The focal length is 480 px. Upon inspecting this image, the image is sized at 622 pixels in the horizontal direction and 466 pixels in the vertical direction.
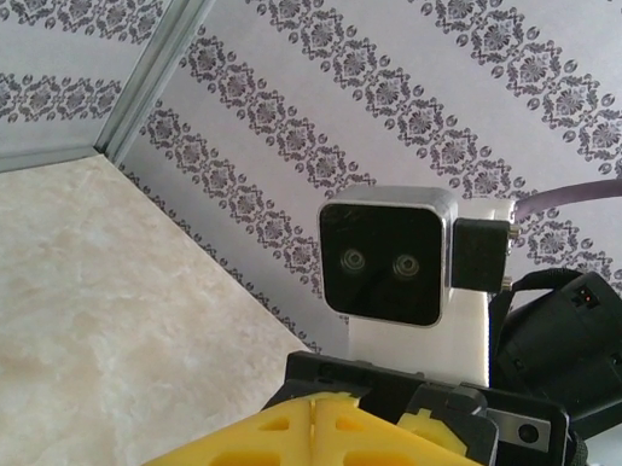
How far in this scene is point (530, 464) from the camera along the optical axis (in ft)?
0.488

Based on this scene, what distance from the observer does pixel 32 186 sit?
585mm

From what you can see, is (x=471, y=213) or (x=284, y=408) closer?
(x=284, y=408)

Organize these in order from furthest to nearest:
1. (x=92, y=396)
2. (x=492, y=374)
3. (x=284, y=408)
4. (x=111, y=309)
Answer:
(x=111, y=309) → (x=92, y=396) → (x=492, y=374) → (x=284, y=408)

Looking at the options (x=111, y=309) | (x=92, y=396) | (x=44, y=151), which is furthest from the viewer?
(x=44, y=151)

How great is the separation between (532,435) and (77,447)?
0.382 meters

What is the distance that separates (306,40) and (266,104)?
0.105m

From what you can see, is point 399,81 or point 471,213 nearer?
point 471,213

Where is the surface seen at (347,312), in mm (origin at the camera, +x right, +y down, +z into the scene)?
(13, 28, 167)

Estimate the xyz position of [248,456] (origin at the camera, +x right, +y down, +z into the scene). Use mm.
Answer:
(-9, 34, 70)

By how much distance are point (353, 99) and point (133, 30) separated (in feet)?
1.036

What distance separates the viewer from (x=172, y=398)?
19.25 inches

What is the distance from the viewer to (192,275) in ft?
2.161

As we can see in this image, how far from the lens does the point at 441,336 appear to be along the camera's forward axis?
0.165 metres

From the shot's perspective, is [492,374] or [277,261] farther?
[277,261]

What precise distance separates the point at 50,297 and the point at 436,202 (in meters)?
0.466

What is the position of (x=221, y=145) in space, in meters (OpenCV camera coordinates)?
(-0.139, -0.136, 0.744)

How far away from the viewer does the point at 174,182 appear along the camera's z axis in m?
0.783

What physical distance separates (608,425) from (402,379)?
135mm

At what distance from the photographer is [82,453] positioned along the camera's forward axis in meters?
0.392

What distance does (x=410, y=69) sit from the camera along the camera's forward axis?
0.629m

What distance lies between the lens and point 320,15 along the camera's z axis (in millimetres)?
647

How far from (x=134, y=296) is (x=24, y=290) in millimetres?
121
